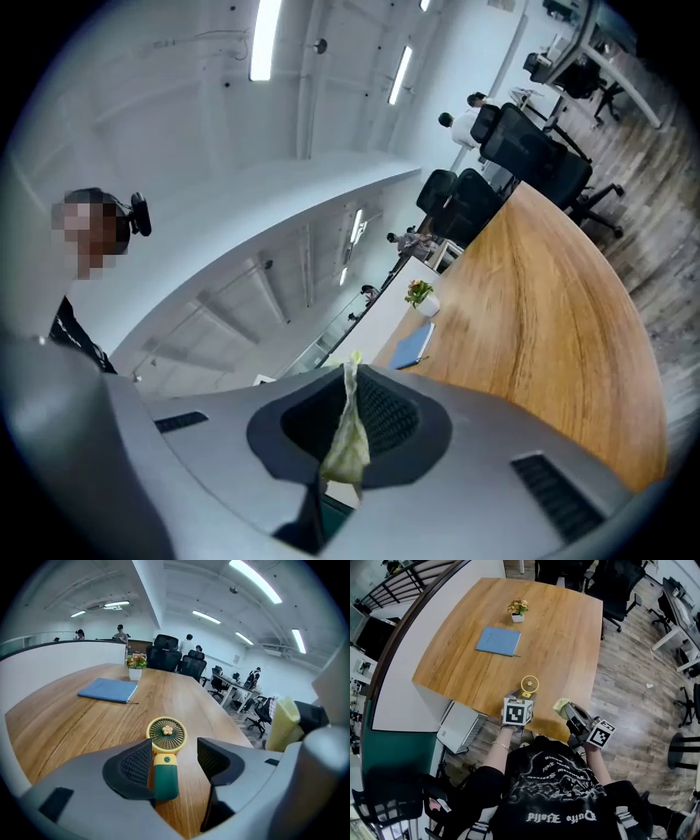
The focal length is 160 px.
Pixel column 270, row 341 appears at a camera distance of 4.82 meters.
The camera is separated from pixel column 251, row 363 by 4.30 meters.
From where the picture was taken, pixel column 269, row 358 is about 4.52 meters away.
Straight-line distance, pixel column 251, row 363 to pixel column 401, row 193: 7.03 meters.
